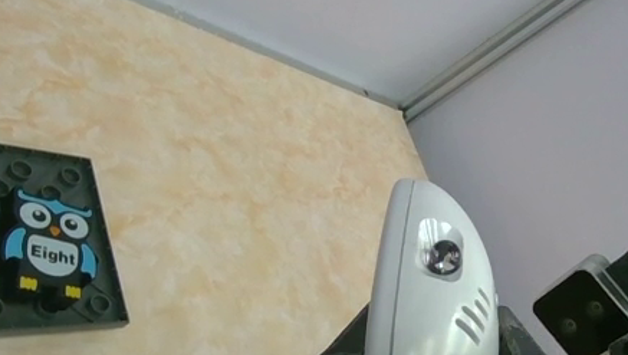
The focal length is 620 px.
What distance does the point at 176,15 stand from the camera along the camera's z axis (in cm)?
71.6

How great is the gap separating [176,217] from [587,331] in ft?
1.160

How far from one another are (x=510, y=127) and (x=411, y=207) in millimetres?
865

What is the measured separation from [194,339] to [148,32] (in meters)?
0.310

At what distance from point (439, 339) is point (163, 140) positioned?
50.8 centimetres

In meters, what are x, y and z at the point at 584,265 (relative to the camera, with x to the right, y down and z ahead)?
(0.129, 0.041, 0.278)

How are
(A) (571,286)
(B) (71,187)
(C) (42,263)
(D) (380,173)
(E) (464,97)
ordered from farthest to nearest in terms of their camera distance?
(E) (464,97) > (D) (380,173) > (B) (71,187) > (C) (42,263) > (A) (571,286)

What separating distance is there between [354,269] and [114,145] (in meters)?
0.271

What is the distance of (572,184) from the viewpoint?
839 millimetres

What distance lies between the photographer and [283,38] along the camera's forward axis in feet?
2.675

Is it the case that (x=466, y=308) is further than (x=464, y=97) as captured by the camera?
No

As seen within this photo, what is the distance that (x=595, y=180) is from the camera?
81.8cm

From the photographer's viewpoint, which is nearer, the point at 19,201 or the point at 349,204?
the point at 19,201

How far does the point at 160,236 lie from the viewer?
513mm

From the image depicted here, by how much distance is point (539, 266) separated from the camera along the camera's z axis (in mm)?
854

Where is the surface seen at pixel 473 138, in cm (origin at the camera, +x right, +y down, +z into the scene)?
(25.0, -6.2, 95.8)

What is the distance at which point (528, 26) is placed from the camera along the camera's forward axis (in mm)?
906

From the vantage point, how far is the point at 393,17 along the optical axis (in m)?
0.840

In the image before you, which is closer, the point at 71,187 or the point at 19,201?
the point at 19,201

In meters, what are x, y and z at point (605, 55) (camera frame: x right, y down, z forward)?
(0.410, -0.176, 0.837)

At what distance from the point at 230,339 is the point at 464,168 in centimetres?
56.6

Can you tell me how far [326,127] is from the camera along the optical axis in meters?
0.788

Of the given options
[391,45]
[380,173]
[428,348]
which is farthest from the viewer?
[391,45]
